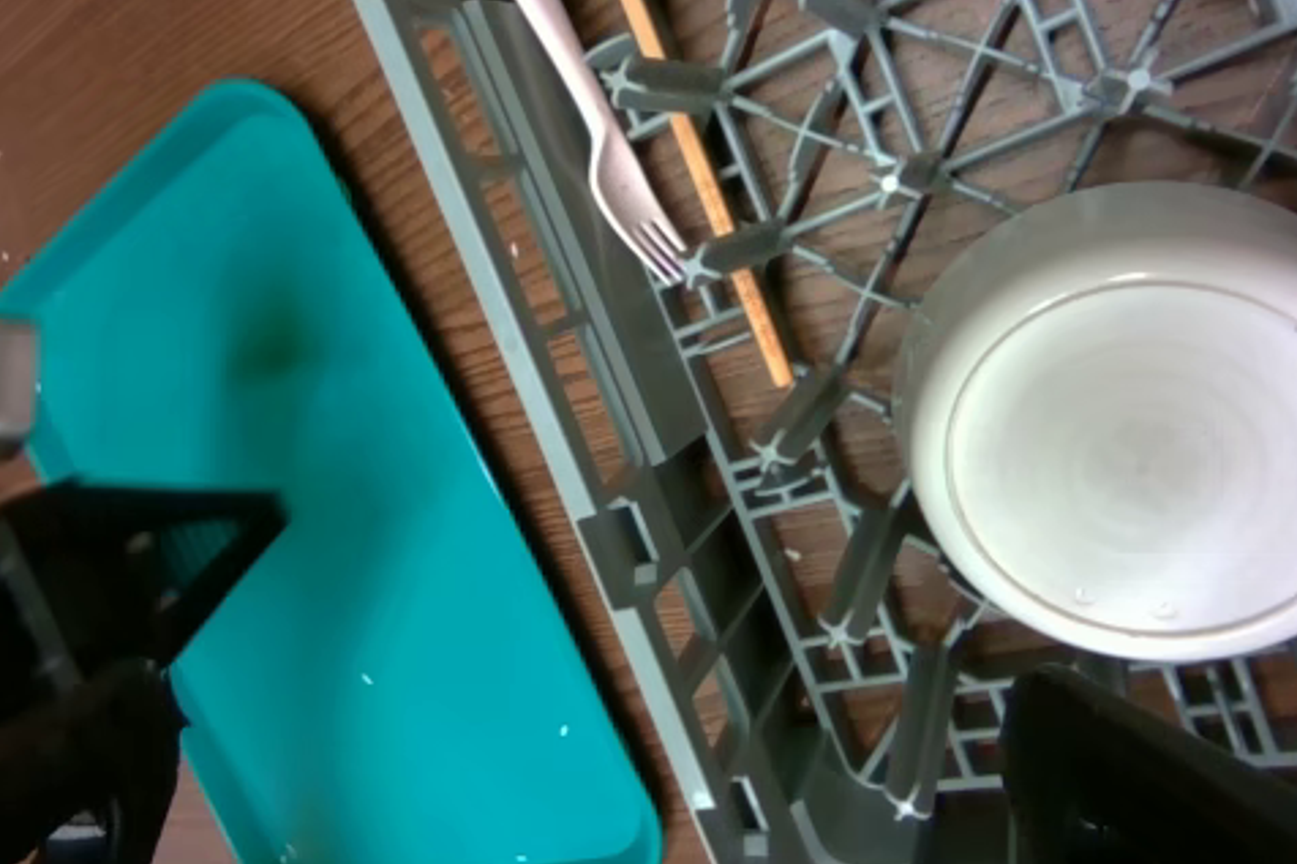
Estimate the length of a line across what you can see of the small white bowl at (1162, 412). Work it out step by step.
Actual size ~ 10.8 cm
Edge pixels: (1103, 189), (1219, 654)
Apparent size = sqrt((1219 - 1103)**2 + (654 - 189)**2) = 479 px
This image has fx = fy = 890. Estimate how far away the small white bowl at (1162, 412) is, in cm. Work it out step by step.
Depth = focal length * actual size / apparent size = 890 * 10.8 / 479 = 20.1 cm
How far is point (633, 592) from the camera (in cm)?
25.9
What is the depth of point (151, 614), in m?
0.29
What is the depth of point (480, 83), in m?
0.28
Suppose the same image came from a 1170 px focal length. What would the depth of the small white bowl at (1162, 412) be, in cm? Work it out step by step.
Depth = focal length * actual size / apparent size = 1170 * 10.8 / 479 = 26.4 cm
